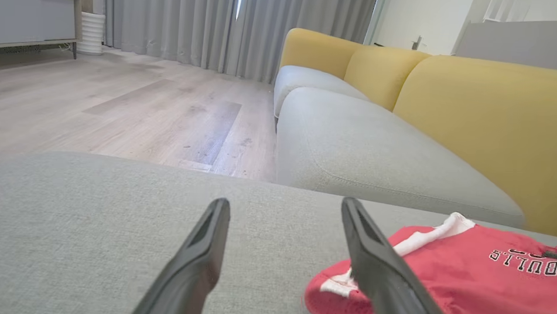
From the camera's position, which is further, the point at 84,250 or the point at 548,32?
the point at 548,32

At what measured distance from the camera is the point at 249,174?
1244 millimetres

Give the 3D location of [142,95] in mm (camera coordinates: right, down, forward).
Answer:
(-899, -401, 1949)

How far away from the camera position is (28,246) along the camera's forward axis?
0.692 ft

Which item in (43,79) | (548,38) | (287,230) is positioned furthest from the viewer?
(43,79)

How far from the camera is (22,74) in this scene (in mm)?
1796

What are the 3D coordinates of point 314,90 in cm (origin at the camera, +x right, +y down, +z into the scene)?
(18.1, -33.4, 148.1)

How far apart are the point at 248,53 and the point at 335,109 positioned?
8.711ft

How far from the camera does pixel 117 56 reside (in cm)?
301.6

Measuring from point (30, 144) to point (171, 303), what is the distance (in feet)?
4.436

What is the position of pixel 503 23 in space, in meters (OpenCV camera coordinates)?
(1.080, -0.639, 1.374)

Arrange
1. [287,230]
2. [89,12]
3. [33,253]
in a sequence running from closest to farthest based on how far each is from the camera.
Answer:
[33,253]
[287,230]
[89,12]

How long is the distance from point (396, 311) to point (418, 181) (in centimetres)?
63.3

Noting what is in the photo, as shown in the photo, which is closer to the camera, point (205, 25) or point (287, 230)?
point (287, 230)

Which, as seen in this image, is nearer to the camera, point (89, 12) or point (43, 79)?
point (43, 79)

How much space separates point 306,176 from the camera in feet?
2.071

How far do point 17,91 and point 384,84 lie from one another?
2036mm

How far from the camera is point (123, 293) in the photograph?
7.39 inches

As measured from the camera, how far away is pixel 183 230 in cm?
26.2

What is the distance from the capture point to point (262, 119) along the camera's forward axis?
81.65 inches

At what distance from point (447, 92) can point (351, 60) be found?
1564 mm

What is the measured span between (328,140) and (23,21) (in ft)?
7.247

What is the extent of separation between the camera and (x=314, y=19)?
335.9 cm
